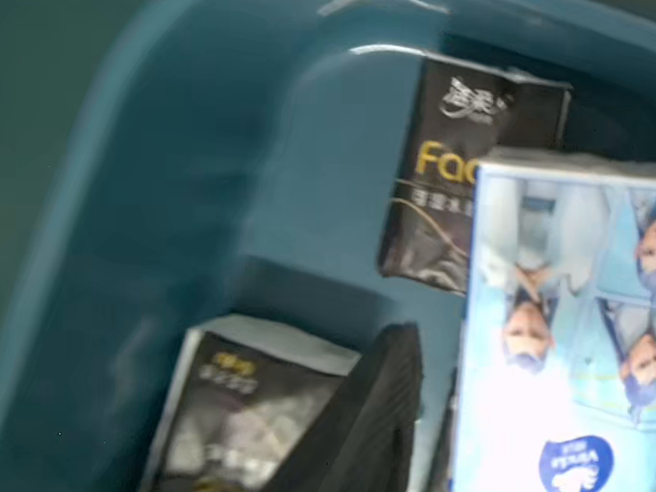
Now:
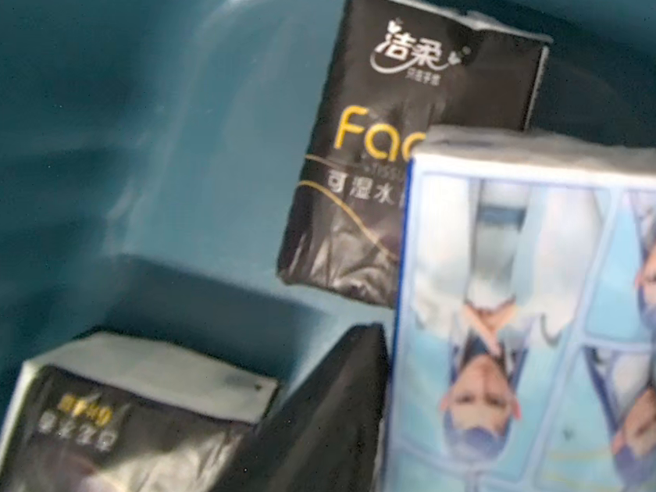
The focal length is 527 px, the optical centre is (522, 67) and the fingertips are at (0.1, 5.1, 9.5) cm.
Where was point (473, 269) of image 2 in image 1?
[520, 241]
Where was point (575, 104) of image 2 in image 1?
[591, 131]
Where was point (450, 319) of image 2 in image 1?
[505, 275]
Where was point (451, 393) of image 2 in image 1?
[506, 328]
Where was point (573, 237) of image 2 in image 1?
[589, 220]
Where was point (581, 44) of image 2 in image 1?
[593, 89]
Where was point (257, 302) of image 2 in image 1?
[349, 293]
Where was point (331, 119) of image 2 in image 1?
[413, 151]
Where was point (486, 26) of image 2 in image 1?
[524, 79]
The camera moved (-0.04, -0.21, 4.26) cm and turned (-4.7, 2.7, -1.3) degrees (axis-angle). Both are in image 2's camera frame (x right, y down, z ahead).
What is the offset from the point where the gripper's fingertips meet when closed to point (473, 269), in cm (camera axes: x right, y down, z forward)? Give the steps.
In image 1: (520, 241)
Lens distortion: small
Corrected for the turn = (520, 241) rotated by (4.7, -2.7, 1.3) degrees = (492, 194)
Shift in y = 194 - 269 = -75 px
Pixels from centre = 194 - 67 = 127 px
Depth = (focal length * move down - pixels from centre * move ahead) / shift = (527 * (-0.21) - 127 * 4.26) / (-75) = (-110.67 - 541.02) / (-75) = -651.69 / (-75) = 8.7 cm
Right of the camera ~ -0.8 cm
Down from the camera ~ 3.1 cm
Offset = (right, down, depth) - fingertips = (-0.8, 3.1, 8.7) - (0.1, 5.1, 9.5) = (-0.9, -2.0, -0.8) cm
Between the fingers? no
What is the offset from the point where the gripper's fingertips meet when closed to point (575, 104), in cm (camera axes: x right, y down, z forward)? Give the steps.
In image 1: (591, 131)
Lens distortion: small
Corrected for the turn = (591, 131) rotated by (4.7, -2.7, 1.3) degrees = (565, 89)
Shift in y = 89 - 104 = -15 px
Pixels from centre = 89 - 67 = 22 px
Depth = (focal length * move down - pixels from centre * move ahead) / shift = (527 * (-0.21) - 22 * 4.26) / (-15) = (-110.67 - 93.72) / (-15) = -204.39 / (-15) = 13.6 cm
Right of the camera = (x - centre x) * depth / focal length = (575 - 522) * 13.6 / 527 = 1.4 cm
Down from the camera = (y - centre y) * depth / focal length = (104 - 67) * 13.6 / 527 = 1.0 cm
Offset = (right, down, depth) - fingertips = (1.4, 1.0, 13.6) - (0.1, 5.1, 9.5) = (1.3, -4.1, 4.1) cm
Between the fingers? no
